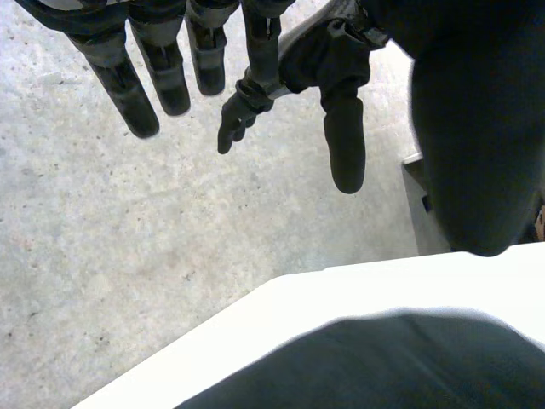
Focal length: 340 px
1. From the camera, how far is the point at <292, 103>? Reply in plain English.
Its depth is about 44 inches.
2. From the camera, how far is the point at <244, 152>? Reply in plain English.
Its depth is about 37 inches.
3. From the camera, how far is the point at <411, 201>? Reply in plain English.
Its depth is about 62 inches.
